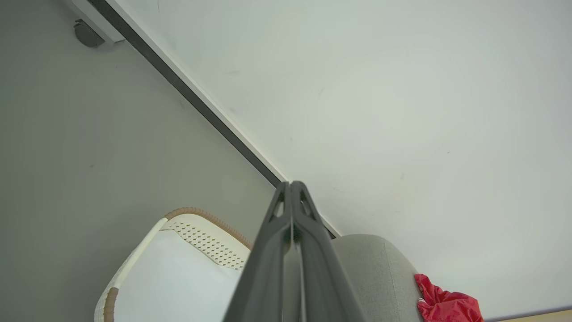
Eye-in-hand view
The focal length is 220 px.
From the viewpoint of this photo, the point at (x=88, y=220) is 16 inches away.
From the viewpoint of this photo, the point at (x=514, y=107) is 23 inches away.
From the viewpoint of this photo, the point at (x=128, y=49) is 25 inches away.
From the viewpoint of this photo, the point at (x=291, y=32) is 23 inches away.
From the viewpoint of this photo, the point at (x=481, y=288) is 44 inches away.
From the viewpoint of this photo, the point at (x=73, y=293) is 13 inches away.
